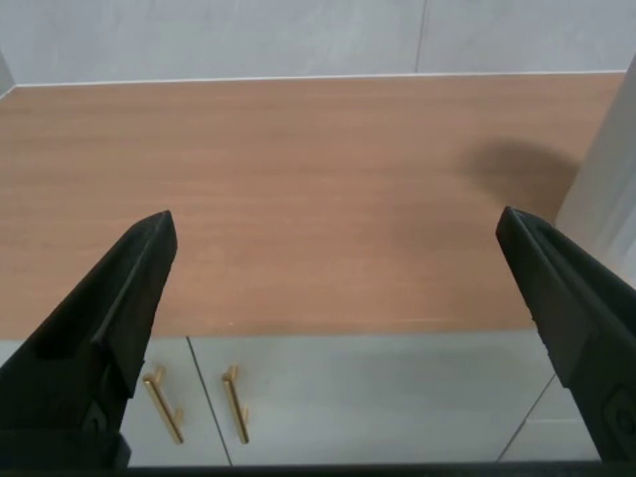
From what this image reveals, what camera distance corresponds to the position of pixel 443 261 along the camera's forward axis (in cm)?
45.3

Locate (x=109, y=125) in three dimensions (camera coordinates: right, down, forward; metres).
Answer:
(-0.345, -0.188, 0.695)

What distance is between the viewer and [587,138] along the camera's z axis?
0.67 m

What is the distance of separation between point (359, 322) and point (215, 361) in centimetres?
15.4

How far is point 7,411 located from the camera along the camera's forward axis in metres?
0.07

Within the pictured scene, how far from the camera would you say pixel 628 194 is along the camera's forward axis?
382 mm

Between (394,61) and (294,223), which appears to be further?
(394,61)

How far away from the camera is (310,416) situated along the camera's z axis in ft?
1.77

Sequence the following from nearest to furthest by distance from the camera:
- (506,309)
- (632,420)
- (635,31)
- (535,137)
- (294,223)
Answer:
(632,420) → (506,309) → (294,223) → (535,137) → (635,31)

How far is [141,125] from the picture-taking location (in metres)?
0.69

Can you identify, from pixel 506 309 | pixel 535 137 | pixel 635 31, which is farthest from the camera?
pixel 635 31

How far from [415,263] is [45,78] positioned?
0.82m

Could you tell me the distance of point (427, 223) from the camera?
19.74 inches

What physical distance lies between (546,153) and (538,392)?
341 millimetres

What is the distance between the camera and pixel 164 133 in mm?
671

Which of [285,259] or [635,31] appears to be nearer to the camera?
[285,259]

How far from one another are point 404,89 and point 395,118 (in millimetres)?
129

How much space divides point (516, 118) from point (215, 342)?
61.3 centimetres

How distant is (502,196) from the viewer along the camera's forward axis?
54.5cm

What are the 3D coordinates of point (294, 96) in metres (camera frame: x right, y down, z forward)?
(-0.042, -0.263, 0.786)

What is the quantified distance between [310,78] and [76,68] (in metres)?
0.46

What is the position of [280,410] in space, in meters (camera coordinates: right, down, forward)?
(-0.046, 0.210, 0.518)

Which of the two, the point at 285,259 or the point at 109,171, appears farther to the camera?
the point at 109,171
